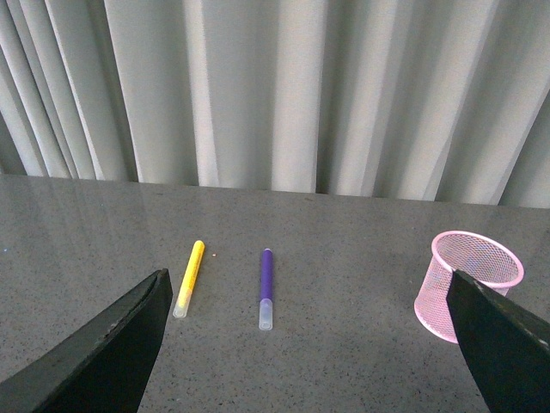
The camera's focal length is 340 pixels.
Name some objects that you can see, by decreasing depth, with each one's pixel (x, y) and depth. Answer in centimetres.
- purple marker: [265, 303]; 41.1 cm
- yellow marker: [180, 310]; 40.6 cm
- pink mesh pen holder: [483, 258]; 39.0 cm

